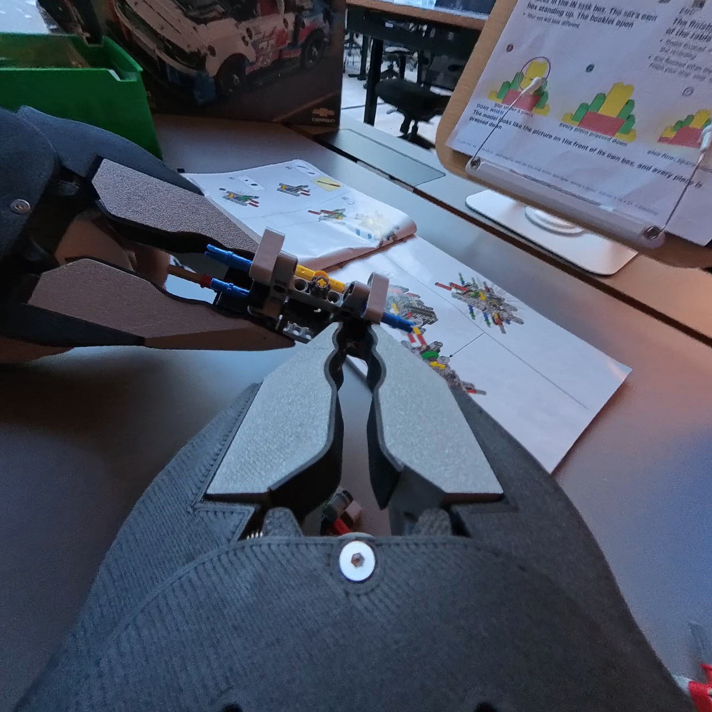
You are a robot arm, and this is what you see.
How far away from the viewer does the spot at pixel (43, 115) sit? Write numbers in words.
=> one hundred twenty-five millimetres
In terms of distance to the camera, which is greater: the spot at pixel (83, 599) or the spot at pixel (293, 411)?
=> the spot at pixel (83, 599)
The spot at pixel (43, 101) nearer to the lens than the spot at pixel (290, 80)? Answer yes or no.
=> yes
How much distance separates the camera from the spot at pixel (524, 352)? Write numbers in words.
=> two hundred sixty-six millimetres
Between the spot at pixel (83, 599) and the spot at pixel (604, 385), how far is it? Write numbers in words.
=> three hundred sixty-four millimetres
